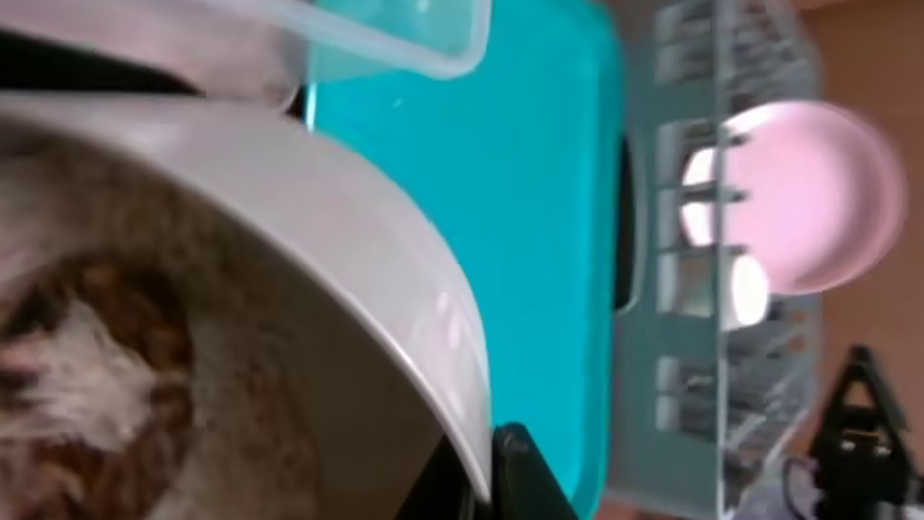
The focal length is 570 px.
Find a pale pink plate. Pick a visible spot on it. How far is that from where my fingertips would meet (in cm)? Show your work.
Where the fingertips would meet: at (482, 446), depth ≈ 9.5 cm
Pale pink plate: at (819, 217), depth ≈ 55.1 cm
Forward = object depth − fingertip depth = 55.1 − 9.5 = 45.6 cm
Right of the fingertips ≈ 32.5 cm
Down from the fingertips ≈ -6.0 cm
Distance = √(forward² + right² + down²) = √(45.6² + 32.5² + (-6.0)²) = 56.3 cm
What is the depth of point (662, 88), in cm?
46.4
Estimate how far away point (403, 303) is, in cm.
8.1
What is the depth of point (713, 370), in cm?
44.3
